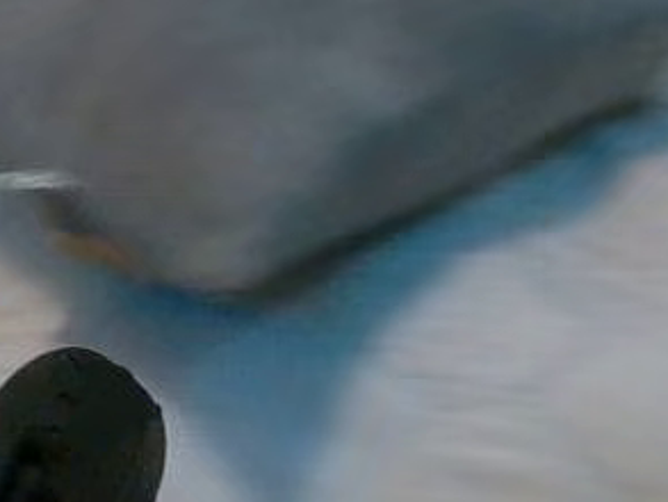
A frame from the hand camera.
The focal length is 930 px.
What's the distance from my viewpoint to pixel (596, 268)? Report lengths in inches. 15.0 inches
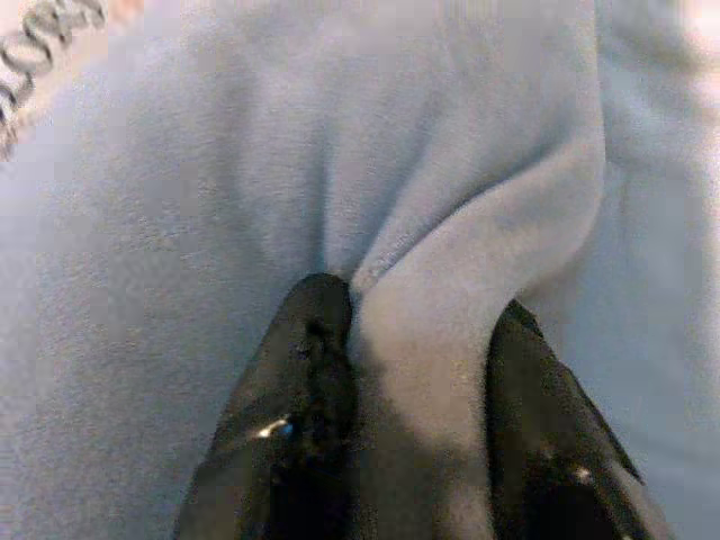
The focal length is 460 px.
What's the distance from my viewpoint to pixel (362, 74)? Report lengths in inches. 3.9 inches
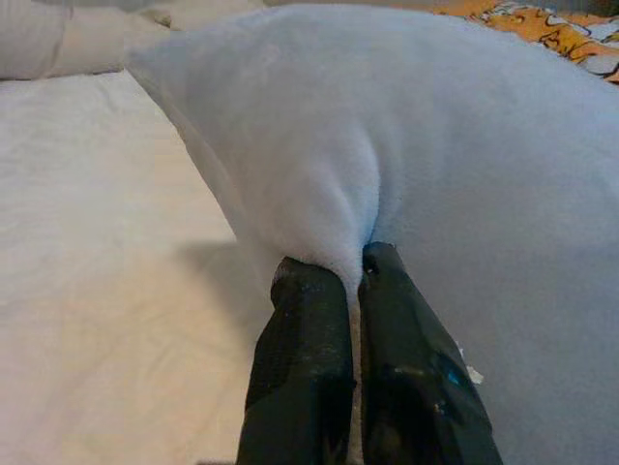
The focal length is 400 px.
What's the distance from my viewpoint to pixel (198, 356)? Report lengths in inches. 12.4 inches
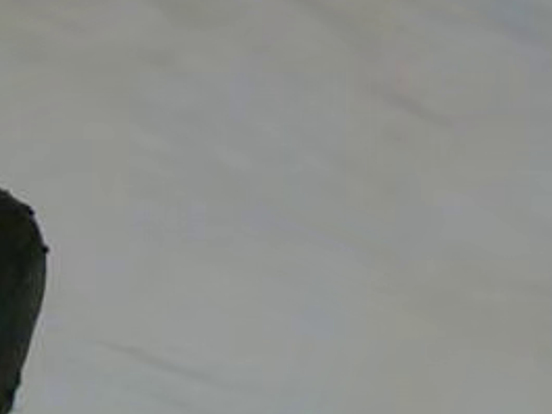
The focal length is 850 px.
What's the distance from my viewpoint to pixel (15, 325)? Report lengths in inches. 3.6 inches
